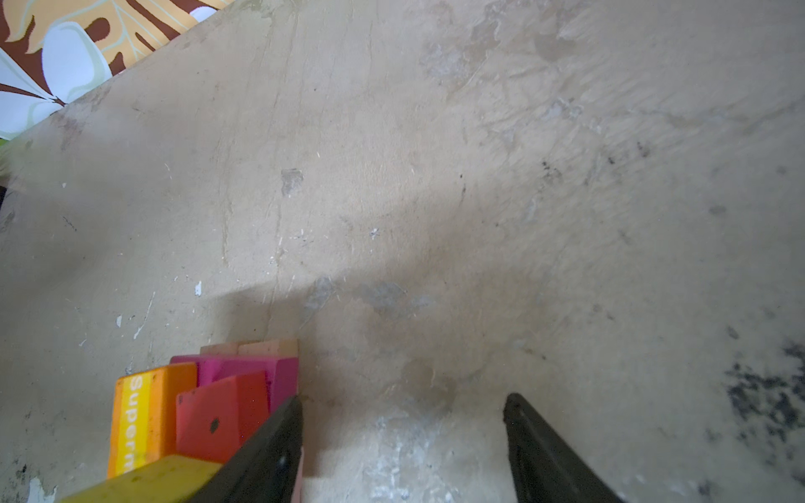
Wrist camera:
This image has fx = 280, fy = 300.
**Question:** depth of the red block near column 222, row 411
I need it in millimeters. Roughly is fine. Number only.
**Answer:** 99

**Question:** For this frame, decide whether the end effector is aligned with the magenta block near column 216, row 365 to within 32 millimetres. Answer yes or no.
**Answer:** No.

**Question:** State the distance between the gripper fingertips and the yellow-green block near column 166, row 480. I need it in millimeters. Roughly is fine. Number only.
**Answer:** 71

**Question:** Would the gripper have to move left or right to meet the orange block near column 144, row 413?
**Answer:** left

**Question:** how much sideways and how much vertical for the gripper to target the red block near column 222, row 411
I need it in millimeters. Roughly is fine.
**Answer:** left 61; down 4

**Question:** How far to go forward till I'm level with the magenta block near column 216, row 365 (millimeters)? Roughly is fine. Number only.
**Answer:** 26

